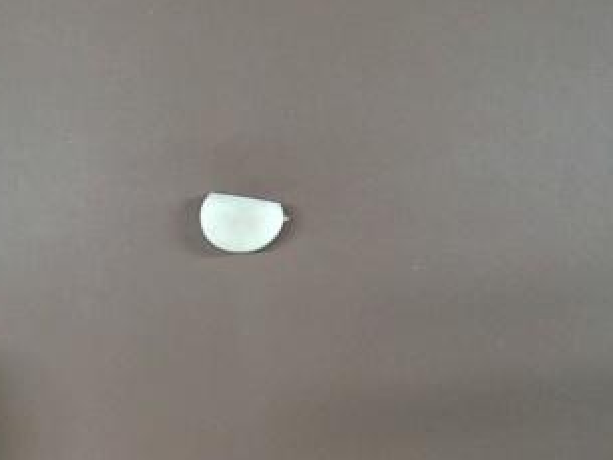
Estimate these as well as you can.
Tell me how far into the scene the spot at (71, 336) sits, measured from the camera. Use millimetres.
598 millimetres
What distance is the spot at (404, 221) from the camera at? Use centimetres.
63.1 centimetres
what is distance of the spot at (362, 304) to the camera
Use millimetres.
626 millimetres
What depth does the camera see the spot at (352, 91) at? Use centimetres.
62.6 centimetres
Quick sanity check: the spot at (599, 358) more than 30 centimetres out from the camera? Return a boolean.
true
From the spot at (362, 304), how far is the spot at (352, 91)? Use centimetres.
16.6 centimetres
